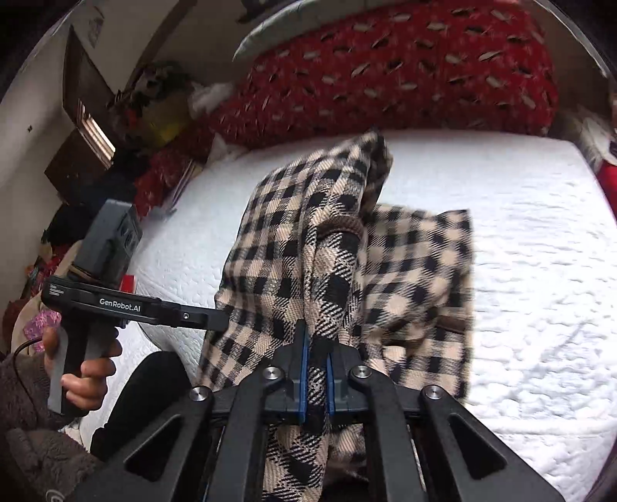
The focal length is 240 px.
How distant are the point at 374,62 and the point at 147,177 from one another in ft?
3.525

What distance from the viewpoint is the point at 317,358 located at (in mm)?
102

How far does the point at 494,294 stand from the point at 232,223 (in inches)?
18.53

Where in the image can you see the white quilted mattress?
(520,270)

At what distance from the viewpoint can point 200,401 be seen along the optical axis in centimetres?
6.5

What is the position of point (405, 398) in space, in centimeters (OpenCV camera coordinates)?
(3.5, 4.9, 7.1)

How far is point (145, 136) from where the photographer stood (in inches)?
34.00

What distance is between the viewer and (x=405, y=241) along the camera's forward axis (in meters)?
0.251

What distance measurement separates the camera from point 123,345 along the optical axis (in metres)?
0.435

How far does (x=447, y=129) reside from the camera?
39.4cm

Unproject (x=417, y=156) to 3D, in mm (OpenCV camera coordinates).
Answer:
(200, -194, 371)

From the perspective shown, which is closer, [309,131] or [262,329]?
[262,329]

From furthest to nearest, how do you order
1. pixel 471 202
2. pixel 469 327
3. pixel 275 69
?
pixel 275 69 → pixel 471 202 → pixel 469 327

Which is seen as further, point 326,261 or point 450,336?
point 450,336

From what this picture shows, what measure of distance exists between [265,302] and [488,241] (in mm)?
257

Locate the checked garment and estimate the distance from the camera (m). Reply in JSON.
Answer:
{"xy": [339, 246], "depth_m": 0.129}

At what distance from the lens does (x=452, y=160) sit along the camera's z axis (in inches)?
12.86

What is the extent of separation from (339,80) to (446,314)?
53.6 cm

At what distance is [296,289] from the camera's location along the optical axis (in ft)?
0.489

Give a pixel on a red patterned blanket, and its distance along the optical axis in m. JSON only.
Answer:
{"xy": [404, 69], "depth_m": 0.340}
